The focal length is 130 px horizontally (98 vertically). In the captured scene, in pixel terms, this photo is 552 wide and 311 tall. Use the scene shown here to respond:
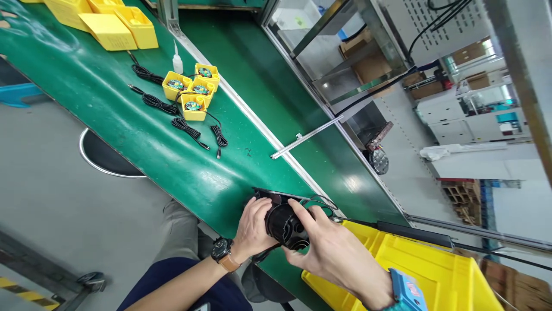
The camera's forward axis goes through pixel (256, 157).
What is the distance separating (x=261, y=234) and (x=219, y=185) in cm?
21.5

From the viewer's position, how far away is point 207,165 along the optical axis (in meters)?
0.41

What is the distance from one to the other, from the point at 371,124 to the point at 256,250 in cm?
151.7

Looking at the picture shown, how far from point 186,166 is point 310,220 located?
35.1cm

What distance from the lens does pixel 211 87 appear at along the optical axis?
38.3 cm

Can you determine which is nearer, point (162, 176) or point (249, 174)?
point (162, 176)

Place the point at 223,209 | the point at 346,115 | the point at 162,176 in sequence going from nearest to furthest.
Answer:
the point at 162,176
the point at 223,209
the point at 346,115

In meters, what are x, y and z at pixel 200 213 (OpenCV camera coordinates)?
(-0.161, 0.215, 0.388)

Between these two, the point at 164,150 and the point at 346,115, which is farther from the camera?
the point at 346,115

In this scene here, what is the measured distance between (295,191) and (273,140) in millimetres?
286

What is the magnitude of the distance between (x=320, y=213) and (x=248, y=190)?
0.26 m

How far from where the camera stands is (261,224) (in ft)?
0.88

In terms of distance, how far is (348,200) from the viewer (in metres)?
0.70

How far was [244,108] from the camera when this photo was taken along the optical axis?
502 millimetres

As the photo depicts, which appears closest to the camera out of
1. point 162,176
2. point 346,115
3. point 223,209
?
point 162,176

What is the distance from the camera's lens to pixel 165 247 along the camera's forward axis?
46.2 centimetres

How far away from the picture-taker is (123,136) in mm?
341

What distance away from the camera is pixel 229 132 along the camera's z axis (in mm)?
461

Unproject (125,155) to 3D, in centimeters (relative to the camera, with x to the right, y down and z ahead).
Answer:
(-32.8, -0.6, 33.8)

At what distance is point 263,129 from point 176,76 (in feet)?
1.05

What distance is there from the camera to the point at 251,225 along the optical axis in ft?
0.92

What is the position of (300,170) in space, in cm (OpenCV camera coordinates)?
(19.0, 7.4, 57.3)

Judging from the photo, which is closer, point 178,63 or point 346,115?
point 178,63
